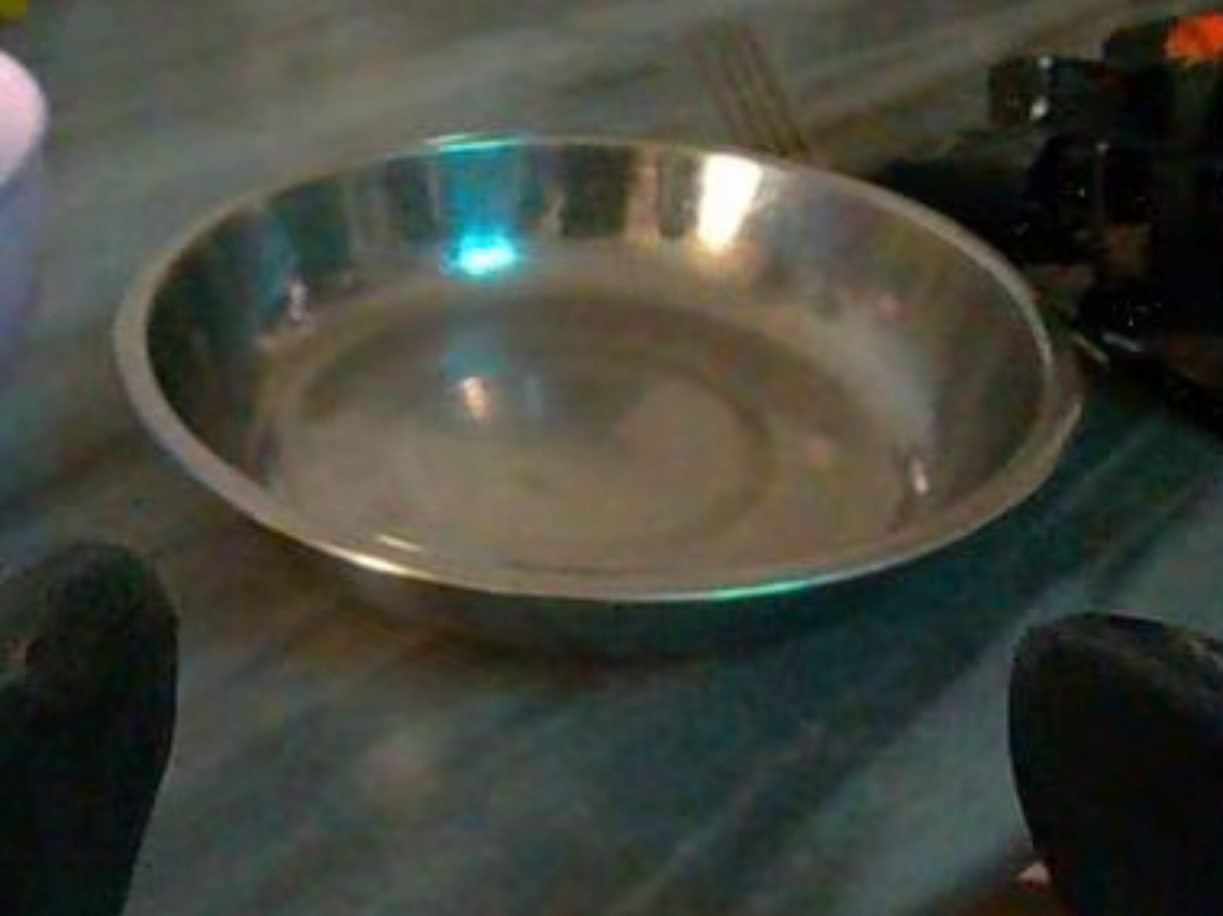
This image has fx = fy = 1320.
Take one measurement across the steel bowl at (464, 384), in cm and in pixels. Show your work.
Physical size ≈ 14.7 cm
Edge pixels: (118, 363), (1075, 422)
Size in the image = √((1075 − 118)² + (422 − 363)²) = 959 px
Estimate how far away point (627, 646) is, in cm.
18.6
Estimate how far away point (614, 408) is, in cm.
24.6
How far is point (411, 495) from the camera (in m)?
0.224
